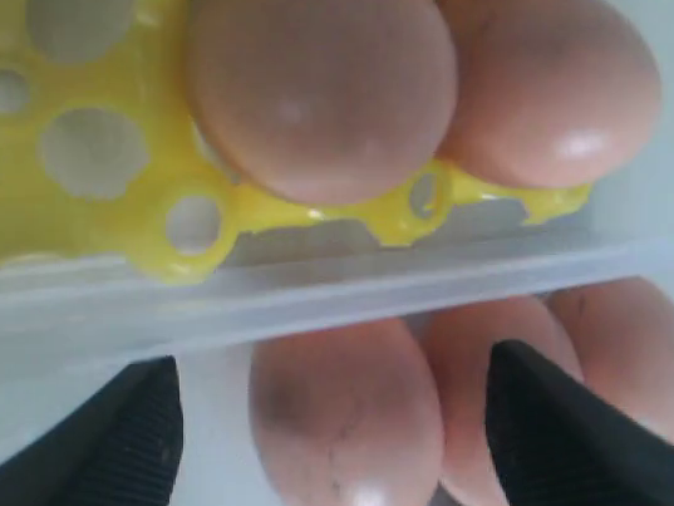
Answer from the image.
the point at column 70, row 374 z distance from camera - 14 centimetres
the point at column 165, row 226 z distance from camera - 10 centimetres
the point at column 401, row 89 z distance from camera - 9 centimetres
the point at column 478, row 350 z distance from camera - 15 centimetres
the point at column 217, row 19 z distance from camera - 9 centimetres
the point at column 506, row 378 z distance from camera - 11 centimetres
